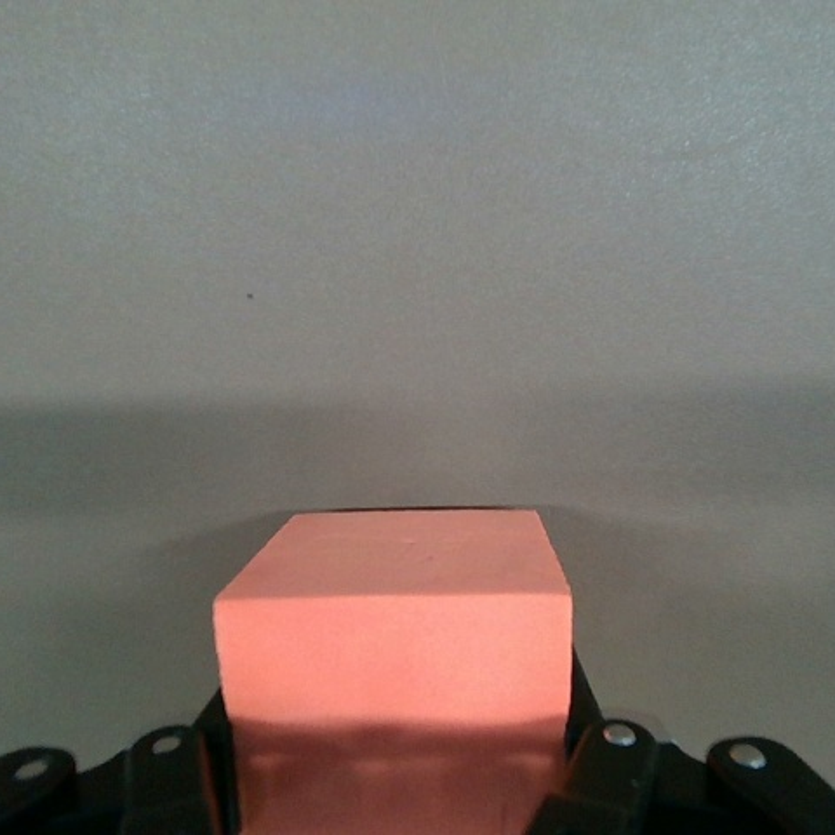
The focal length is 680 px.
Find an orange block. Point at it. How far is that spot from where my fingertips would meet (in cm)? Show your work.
Where the fingertips would meet: at (411, 665), depth: about 16.4 cm
Orange block: at (395, 642), depth: about 11.6 cm
Forward = object depth - fingertip depth = 11.6 - 16.4 = -4.8 cm
Right of the fingertips: about 0.0 cm
Down from the fingertips: about -2.1 cm
Straight-line distance = sqrt(forward^2 + right^2 + down^2) = sqrt((-4.8)^2 + 0.0^2 + (-2.1)^2) = 5.2 cm
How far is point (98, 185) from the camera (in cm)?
16.6
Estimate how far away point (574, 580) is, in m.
0.18
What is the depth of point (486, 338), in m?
0.17
